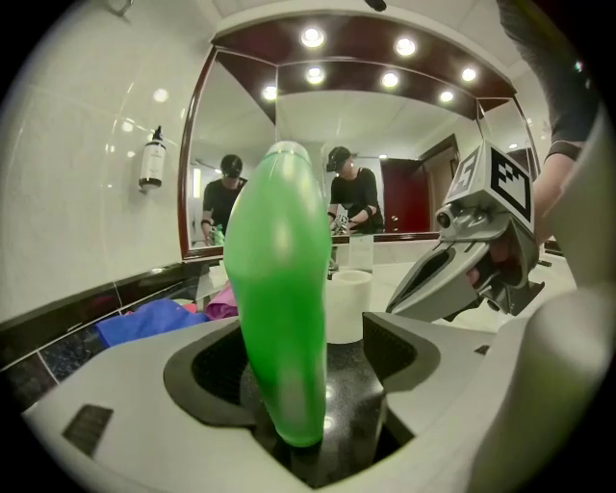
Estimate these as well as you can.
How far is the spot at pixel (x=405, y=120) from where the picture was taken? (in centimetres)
131.2 centimetres
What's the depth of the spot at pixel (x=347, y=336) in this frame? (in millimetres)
197 millimetres
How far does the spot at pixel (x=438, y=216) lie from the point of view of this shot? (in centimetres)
13.0 centimetres
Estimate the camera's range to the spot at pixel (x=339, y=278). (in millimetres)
216 millimetres
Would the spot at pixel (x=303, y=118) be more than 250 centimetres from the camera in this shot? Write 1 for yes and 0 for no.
0
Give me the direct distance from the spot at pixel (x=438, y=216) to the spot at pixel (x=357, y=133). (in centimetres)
219.1 centimetres
